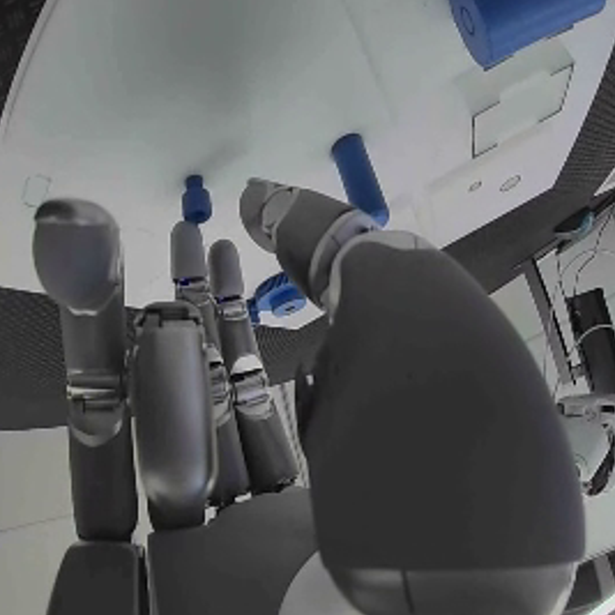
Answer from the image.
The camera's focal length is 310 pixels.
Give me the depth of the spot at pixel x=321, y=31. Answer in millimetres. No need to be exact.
approx. 94 mm
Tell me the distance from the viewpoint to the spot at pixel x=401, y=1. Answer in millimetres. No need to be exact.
approx. 96 mm
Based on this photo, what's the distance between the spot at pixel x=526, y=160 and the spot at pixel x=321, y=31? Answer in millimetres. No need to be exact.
approx. 237 mm
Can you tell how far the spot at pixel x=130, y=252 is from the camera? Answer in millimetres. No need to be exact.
approx. 168 mm
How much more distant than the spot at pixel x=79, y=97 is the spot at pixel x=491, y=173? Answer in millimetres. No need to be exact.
approx. 153 mm
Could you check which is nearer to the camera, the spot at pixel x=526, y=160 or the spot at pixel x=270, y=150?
the spot at pixel x=270, y=150
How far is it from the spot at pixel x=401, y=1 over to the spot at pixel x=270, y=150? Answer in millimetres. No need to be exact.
approx. 79 mm
